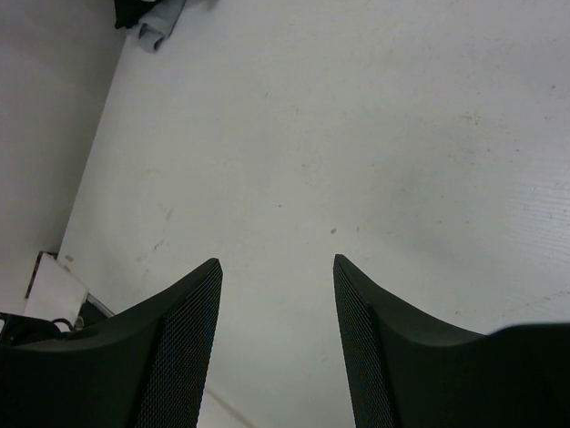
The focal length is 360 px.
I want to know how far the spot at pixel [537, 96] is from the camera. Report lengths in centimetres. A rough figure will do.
26
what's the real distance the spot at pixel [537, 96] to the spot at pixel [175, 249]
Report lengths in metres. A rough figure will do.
0.41
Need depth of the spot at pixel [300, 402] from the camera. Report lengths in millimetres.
324
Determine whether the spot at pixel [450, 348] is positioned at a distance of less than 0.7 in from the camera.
no
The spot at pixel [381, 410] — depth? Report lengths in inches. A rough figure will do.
3
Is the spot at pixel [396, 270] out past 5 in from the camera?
yes
